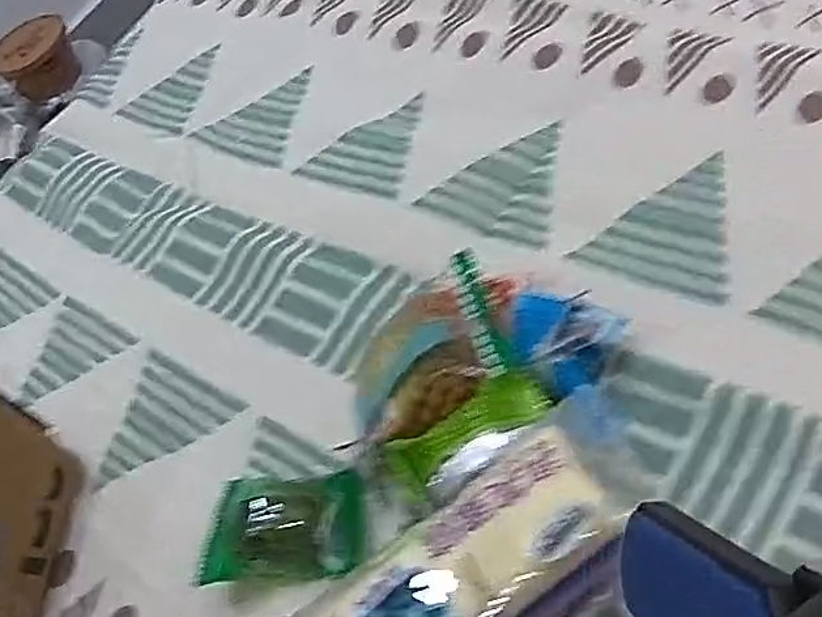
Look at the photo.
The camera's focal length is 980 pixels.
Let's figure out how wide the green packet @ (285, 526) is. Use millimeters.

37 millimeters.

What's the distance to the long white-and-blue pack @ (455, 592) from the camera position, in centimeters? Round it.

26 centimeters.

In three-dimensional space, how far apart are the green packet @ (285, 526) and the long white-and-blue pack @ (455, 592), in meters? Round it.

0.08 meters.

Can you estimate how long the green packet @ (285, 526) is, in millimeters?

57 millimeters.

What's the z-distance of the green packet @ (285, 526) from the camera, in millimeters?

324 millimeters.

